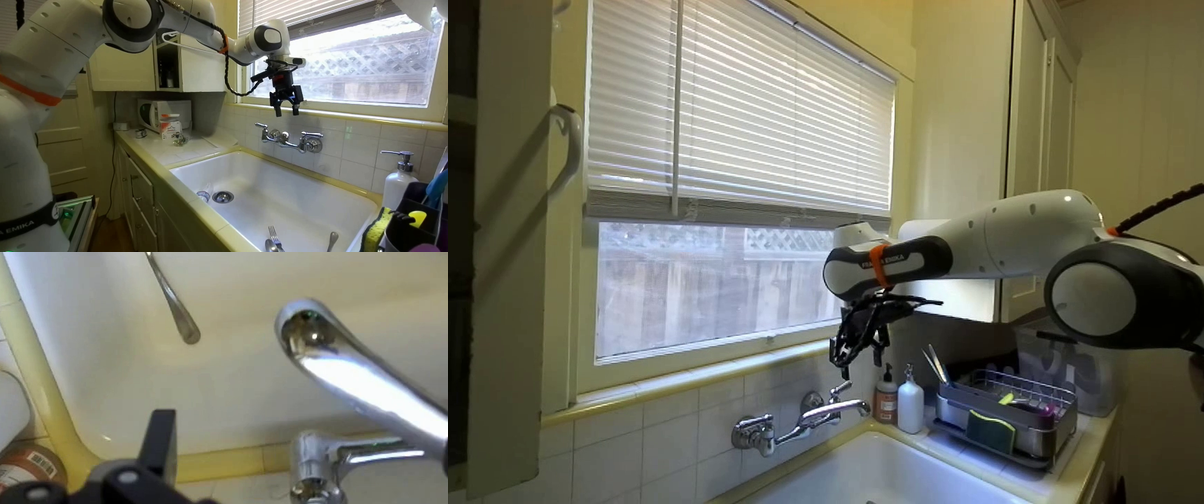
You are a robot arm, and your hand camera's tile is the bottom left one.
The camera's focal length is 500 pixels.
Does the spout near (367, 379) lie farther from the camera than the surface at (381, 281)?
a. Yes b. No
b

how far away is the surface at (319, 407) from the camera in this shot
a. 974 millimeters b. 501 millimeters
b

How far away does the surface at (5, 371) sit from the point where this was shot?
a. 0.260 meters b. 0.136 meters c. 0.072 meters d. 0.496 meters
d

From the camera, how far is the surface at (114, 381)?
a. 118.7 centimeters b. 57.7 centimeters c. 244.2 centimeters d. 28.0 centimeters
b

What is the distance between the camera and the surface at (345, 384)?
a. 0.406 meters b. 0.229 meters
b

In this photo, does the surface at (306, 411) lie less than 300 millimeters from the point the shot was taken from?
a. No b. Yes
a

